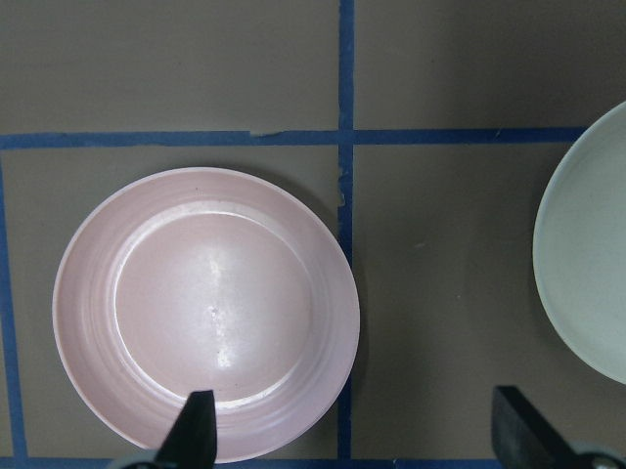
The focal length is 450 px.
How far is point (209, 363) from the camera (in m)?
0.330
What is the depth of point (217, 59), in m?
0.301
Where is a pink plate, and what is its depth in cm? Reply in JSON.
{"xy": [201, 280], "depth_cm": 32.1}
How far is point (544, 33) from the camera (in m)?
0.295
